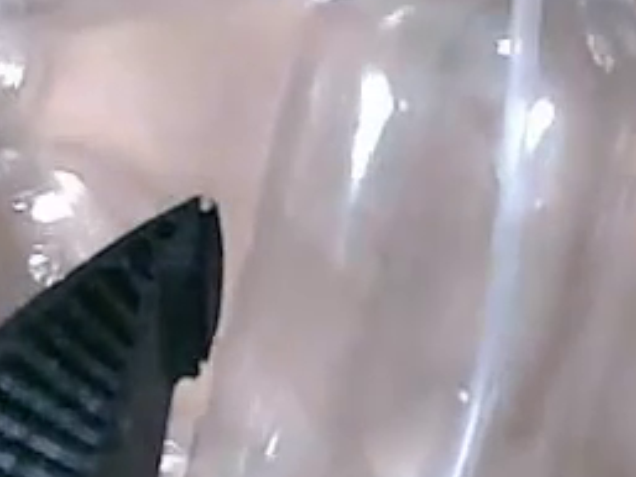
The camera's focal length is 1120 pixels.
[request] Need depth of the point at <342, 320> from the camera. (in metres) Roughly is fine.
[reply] 0.17 metres.
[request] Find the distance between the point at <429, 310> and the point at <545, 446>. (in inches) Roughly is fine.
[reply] 1 inch.
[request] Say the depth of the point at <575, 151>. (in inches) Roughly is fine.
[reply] 6 inches.
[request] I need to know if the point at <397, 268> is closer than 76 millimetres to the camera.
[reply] No.
